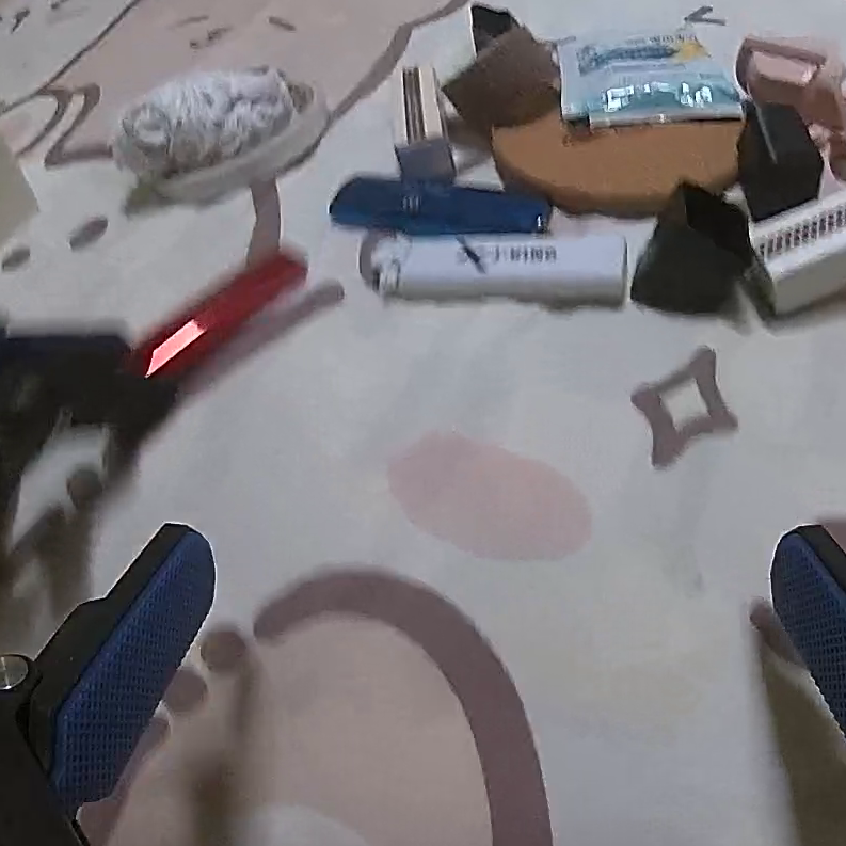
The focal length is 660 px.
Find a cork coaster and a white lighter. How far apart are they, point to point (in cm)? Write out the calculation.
Cork coaster: pixel (624, 173), depth ≈ 21.0 cm
White lighter: pixel (416, 269), depth ≈ 19.4 cm
Gap in the image plane ≈ 7.4 cm
Depth gap = 21.0 − 19.4 = 1.6 cm
Total distance = √(gap in the image plane² + depth gap²) = √(7.4² + 1.6²) = 7.6 cm
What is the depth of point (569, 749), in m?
0.110
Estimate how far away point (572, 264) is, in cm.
18.3
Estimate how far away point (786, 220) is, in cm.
16.8
